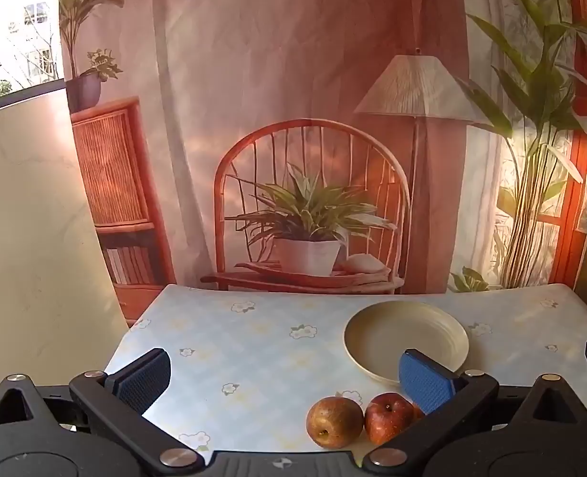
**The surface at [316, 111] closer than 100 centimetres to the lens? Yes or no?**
Yes.

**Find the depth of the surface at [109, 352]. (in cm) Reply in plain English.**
I'd say 107.9 centimetres.

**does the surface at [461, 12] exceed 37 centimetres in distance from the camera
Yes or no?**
Yes.

